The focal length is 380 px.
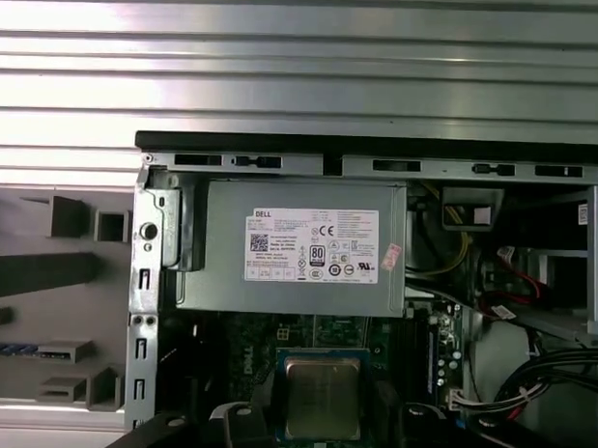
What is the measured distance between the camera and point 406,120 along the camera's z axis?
38.5cm

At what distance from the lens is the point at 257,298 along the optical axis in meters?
0.222

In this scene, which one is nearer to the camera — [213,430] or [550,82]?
[213,430]

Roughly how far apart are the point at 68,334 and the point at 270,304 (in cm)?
26.8

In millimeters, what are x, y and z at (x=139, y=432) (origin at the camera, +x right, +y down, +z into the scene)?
(-40, 52, 94)

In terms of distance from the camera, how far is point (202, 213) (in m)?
0.223

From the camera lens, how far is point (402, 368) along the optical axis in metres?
0.354

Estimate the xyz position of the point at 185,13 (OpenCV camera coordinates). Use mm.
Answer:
(-117, -217, 395)

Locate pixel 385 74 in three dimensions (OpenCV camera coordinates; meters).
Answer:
(0.088, -0.151, 0.388)

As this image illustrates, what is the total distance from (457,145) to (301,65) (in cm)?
23.0

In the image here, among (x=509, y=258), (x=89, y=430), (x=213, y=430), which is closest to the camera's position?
(x=213, y=430)

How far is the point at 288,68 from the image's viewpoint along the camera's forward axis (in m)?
0.390

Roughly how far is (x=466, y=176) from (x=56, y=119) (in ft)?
1.299

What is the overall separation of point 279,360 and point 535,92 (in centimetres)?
38.9

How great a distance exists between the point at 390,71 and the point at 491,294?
23.6 centimetres

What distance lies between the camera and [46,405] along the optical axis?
1.228ft

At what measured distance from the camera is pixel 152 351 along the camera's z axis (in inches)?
8.15

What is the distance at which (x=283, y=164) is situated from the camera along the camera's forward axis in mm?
216

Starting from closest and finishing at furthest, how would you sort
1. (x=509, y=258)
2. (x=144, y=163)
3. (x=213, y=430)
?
(x=213, y=430) → (x=144, y=163) → (x=509, y=258)

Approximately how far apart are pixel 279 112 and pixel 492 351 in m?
0.318

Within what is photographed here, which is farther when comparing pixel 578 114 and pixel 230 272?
pixel 578 114

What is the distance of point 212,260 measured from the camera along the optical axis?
0.223 metres

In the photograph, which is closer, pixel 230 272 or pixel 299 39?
pixel 230 272
